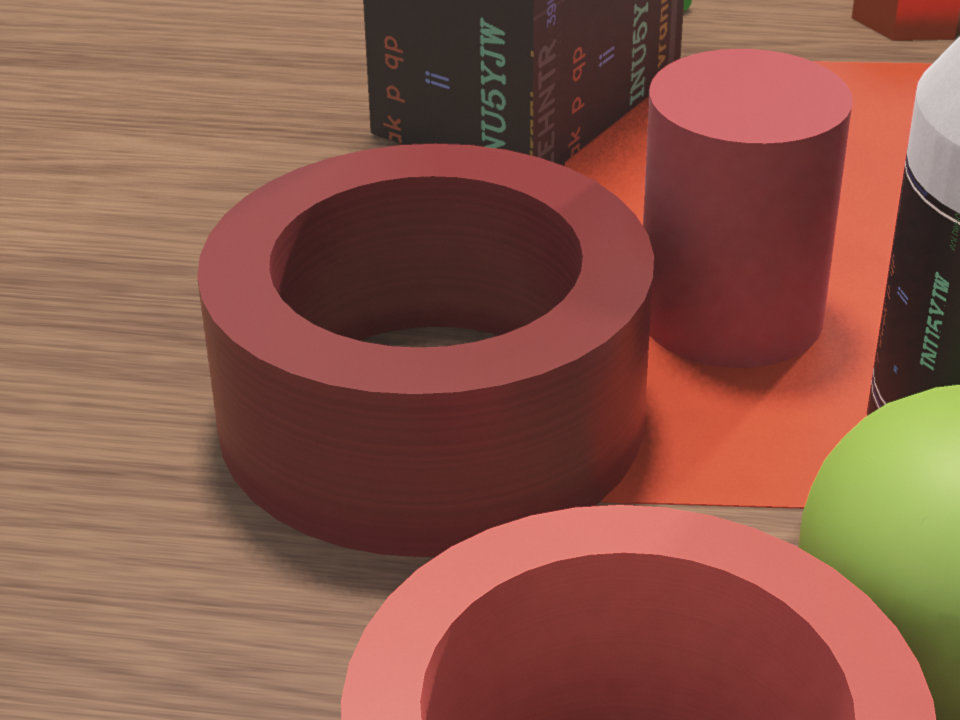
Assess if pixel (x=883, y=533) is at a larger distance from the camera than pixel (x=638, y=446). (yes/no) No.
Please report the distance between the lens and the cylinder at (x=743, y=203). Answer in meters. A rough figure will do. 0.43 m.
Measure how far the cylinder at (x=743, y=203) and pixel (x=573, y=500) are from each other. Answer in meters. A rough figure will do. 0.09 m.
Depth to pixel (x=573, y=500), please. Answer in meters. A rough figure will do. 0.41 m.
Which has the lower depth value, pixel (x=915, y=674) or pixel (x=600, y=75)? Pixel (x=915, y=674).
How much distance separates the camera from pixel (x=507, y=302)? Answer in meters. A rough figure will do. 0.46 m.
